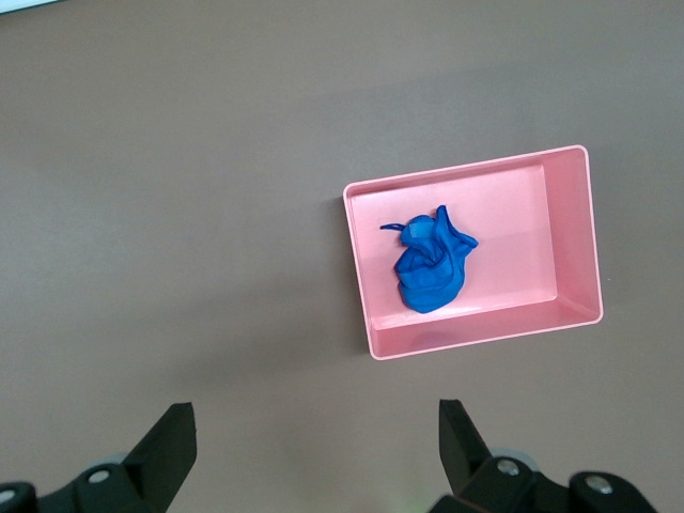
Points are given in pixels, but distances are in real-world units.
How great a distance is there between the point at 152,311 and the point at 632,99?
31.59 inches

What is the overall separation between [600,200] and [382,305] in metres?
0.37

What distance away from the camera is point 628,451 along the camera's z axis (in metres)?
0.69

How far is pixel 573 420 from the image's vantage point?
2.223 feet

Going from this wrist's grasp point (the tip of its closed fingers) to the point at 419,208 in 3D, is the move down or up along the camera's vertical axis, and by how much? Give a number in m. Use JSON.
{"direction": "up", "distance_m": 0.135}

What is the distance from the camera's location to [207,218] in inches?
24.96

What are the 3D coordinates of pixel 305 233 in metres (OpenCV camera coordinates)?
(-0.061, -0.038, 0.637)

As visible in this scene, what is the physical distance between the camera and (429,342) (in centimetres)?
59.3

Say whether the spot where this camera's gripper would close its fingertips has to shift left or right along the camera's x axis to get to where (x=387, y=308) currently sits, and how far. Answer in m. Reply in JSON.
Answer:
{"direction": "right", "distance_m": 0.078}

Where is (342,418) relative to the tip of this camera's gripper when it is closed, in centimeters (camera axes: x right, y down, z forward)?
(0.7, 20.3, 51.3)

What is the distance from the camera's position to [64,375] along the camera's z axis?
666mm

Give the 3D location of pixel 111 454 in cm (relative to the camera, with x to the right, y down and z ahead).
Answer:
(-38.8, 32.8, 68.3)

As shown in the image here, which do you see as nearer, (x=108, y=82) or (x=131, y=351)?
(x=108, y=82)

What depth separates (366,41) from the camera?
0.60 meters

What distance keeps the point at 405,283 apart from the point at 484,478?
1.710 feet

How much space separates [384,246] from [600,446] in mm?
496

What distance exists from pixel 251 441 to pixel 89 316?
33.1cm

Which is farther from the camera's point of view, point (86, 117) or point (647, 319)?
point (647, 319)

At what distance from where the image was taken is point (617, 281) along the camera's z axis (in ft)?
2.12

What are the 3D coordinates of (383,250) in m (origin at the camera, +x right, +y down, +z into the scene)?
(0.060, -0.012, 0.642)

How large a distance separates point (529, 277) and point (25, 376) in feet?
2.71

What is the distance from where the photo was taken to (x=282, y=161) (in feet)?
2.04

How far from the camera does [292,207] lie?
632mm

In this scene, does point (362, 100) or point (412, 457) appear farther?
point (412, 457)

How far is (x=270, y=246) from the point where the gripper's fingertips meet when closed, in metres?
0.49
